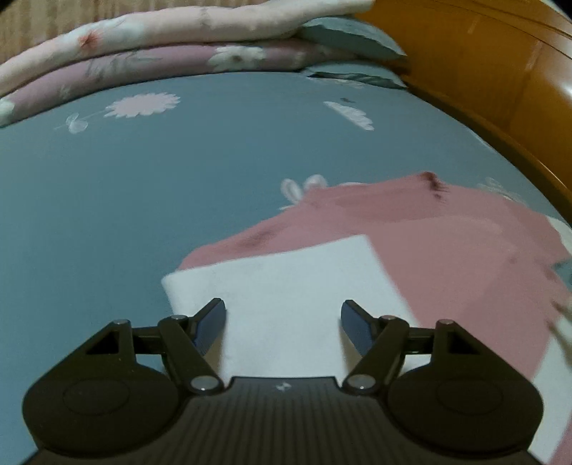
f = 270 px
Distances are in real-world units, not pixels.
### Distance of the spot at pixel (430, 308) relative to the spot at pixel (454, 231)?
12.9 centimetres

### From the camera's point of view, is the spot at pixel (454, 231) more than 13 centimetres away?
Yes

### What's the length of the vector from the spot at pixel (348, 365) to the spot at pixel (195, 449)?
12.5 centimetres

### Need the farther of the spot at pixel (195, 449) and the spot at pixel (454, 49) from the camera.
The spot at pixel (454, 49)

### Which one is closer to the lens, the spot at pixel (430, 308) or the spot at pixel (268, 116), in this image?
The spot at pixel (430, 308)

